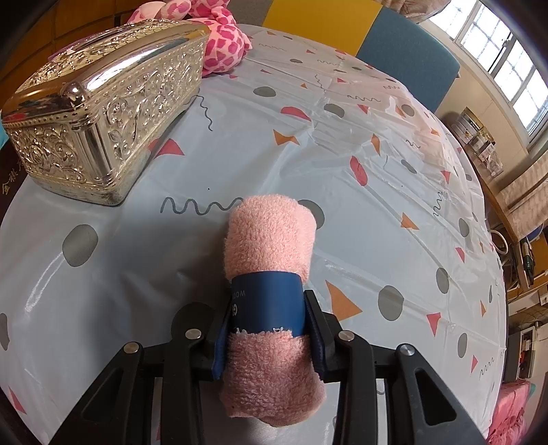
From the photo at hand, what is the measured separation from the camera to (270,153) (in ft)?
0.58

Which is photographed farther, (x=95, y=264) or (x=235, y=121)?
(x=235, y=121)

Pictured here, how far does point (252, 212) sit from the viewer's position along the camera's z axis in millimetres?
108

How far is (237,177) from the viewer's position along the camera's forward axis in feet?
0.51

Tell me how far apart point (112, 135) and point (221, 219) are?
89 millimetres

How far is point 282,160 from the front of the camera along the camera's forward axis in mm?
177

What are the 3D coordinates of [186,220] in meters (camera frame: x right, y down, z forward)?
(-0.054, -0.012, 0.130)

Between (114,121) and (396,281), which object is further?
(396,281)

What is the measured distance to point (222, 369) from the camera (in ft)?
0.23

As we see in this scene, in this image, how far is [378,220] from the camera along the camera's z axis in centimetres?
17.8

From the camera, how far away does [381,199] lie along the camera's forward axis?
0.627 ft

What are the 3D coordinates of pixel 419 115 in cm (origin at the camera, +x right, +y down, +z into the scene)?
(29.7, -24.5, 28.2)

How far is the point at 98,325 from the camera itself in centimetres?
8.4

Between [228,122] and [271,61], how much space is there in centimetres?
27.4

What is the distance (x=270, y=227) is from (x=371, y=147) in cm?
20.3

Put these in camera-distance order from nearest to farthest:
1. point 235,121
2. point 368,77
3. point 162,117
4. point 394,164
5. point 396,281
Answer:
point 162,117 < point 396,281 < point 235,121 < point 394,164 < point 368,77

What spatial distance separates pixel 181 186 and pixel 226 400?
0.449 ft

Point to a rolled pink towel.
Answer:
[271, 236]
